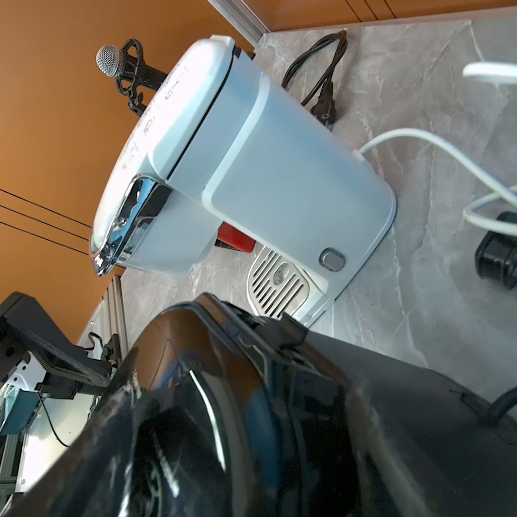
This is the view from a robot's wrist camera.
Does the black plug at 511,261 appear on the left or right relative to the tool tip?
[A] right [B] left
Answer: [A] right
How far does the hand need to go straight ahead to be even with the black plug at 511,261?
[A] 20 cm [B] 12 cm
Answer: [B] 12 cm
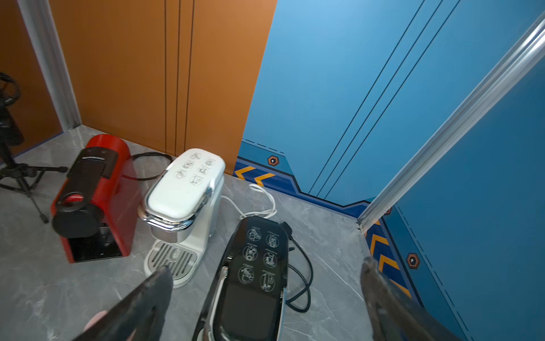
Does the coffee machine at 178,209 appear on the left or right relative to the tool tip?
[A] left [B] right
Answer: [A] left
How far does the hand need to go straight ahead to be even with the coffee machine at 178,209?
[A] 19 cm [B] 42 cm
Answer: [A] 19 cm
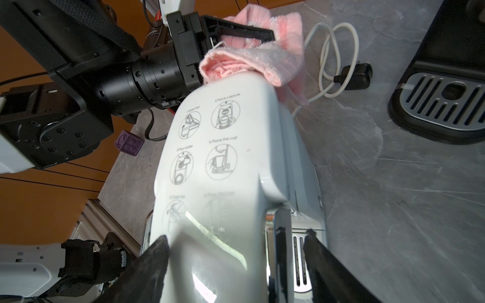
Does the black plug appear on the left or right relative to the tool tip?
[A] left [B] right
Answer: [B] right
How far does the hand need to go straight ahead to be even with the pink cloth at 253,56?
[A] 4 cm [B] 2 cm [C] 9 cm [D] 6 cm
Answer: [C] 9 cm
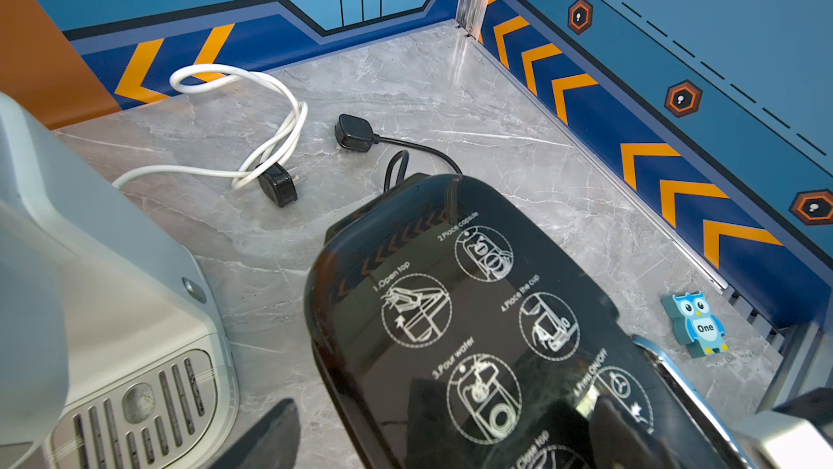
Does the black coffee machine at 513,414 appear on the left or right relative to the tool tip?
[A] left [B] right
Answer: [B] right
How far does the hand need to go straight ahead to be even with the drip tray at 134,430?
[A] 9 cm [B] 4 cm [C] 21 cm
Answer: [A] 9 cm
